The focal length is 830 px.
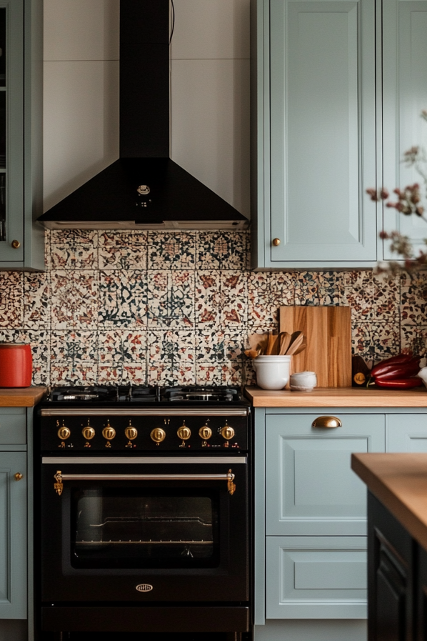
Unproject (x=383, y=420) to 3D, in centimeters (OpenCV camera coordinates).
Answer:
(63, 37, 305)

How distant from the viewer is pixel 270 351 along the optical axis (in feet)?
11.5

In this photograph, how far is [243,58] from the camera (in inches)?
142

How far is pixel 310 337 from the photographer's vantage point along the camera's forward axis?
3.58 meters

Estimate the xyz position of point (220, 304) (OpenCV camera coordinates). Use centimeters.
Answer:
(3, -7, 360)

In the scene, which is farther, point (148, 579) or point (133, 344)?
point (133, 344)

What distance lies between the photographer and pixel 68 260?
3.60 m

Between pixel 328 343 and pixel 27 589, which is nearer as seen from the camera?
pixel 27 589

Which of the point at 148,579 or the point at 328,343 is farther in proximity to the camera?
the point at 328,343

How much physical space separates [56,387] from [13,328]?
1.22 feet

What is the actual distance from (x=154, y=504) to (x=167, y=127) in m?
1.50

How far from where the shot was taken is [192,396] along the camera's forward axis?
3.18 meters

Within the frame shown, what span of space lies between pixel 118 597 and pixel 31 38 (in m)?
2.17

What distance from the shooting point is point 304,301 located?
360 centimetres

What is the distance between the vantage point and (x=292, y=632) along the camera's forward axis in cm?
310

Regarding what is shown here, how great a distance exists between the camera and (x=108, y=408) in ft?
9.90

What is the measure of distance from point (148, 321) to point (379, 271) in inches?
85.0

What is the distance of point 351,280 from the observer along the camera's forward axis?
11.8 ft

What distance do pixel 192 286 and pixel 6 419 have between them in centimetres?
101

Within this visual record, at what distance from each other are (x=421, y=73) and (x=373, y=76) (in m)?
0.19

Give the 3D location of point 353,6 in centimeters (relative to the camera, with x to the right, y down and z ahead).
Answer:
(54, -122, 325)
